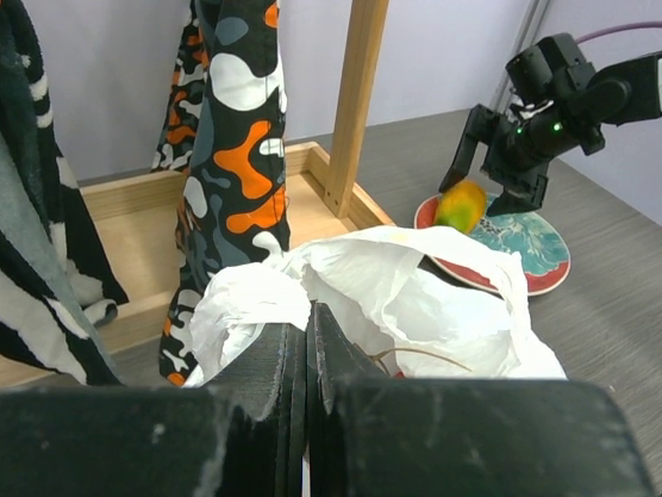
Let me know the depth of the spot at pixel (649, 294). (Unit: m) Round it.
The spot at pixel (649, 294) sits about 0.65 metres away.
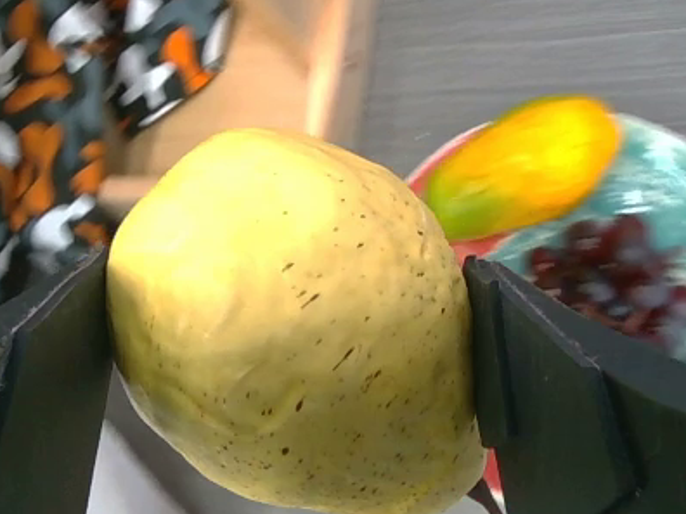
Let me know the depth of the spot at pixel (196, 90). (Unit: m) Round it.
The spot at pixel (196, 90) sits about 0.51 metres away.
